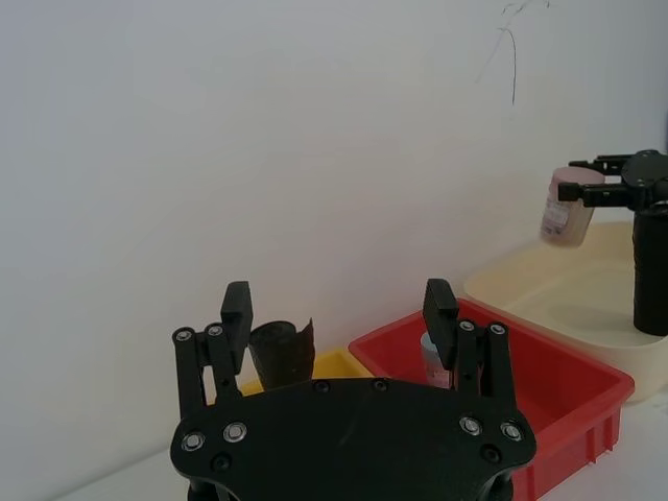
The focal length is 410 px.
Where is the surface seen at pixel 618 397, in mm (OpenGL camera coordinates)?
(247, -123, -354)

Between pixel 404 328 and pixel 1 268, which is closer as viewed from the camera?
pixel 1 268

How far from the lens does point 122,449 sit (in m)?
0.485

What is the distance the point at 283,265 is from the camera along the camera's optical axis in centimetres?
52.2

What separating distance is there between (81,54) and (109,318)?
0.266 meters

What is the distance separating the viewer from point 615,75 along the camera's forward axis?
0.756 metres

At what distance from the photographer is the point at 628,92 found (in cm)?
78.6

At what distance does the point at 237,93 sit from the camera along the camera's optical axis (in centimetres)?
45.6

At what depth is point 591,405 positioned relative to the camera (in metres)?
0.349

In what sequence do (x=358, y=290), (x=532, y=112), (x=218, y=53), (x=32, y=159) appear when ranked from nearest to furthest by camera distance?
(x=32, y=159) → (x=218, y=53) → (x=358, y=290) → (x=532, y=112)

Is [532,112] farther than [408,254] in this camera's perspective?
Yes

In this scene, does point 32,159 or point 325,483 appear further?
point 32,159

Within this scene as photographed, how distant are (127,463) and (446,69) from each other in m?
0.661

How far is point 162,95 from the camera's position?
42.3 cm

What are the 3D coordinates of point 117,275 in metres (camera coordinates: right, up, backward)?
(-0.233, -0.021, -0.440)

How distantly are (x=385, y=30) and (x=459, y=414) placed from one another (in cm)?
53.2

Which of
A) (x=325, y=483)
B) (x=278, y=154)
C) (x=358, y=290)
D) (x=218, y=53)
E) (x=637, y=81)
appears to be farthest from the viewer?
(x=637, y=81)

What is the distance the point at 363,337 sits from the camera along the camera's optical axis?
52.1 cm

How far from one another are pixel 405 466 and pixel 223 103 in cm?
43.8

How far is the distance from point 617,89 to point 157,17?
0.799 meters

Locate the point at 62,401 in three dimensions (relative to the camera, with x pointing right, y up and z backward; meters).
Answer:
(-0.297, -0.159, -0.444)

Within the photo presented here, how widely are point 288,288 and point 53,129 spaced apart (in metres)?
0.301

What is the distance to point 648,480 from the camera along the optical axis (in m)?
0.349
